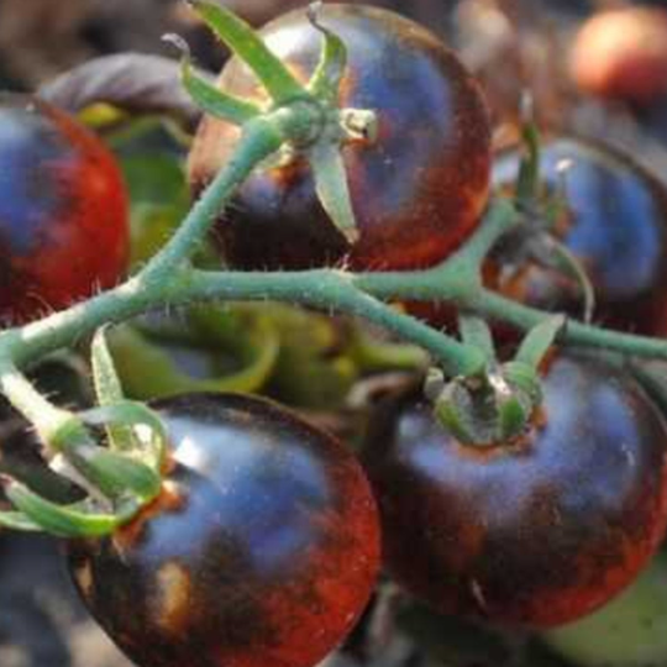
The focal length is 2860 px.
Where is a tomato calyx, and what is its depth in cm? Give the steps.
Position in the image: (493, 388)
Opposite edges: (451, 434), (561, 316)
Size in pixels = √((561 − 451)² + (434 − 316)²) = 161 px
True size ≈ 2.2 cm
Distance = focal length × true size ÷ size in pixels = 2860 × 2.2 ÷ 161 = 39.1 cm
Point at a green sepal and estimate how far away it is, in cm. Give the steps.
Position in the image: (64, 514)
Opposite edges: (6, 495), (117, 526)
Size in pixels = √((117 − 6)² + (526 − 495)²) = 115 px
True size ≈ 1.4 cm
Distance = focal length × true size ÷ size in pixels = 2860 × 1.4 ÷ 115 = 34.8 cm
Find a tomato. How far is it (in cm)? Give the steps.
Position in the image: (382, 172)
Opposite edges: (224, 246), (471, 78)
Size in pixels = √((471 − 224)² + (246 − 78)²) = 299 px
True size ≈ 4.2 cm
Distance = focal length × true size ÷ size in pixels = 2860 × 4.2 ÷ 299 = 40.2 cm
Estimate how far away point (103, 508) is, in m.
0.36
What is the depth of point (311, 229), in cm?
39.5
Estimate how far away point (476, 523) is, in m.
0.39
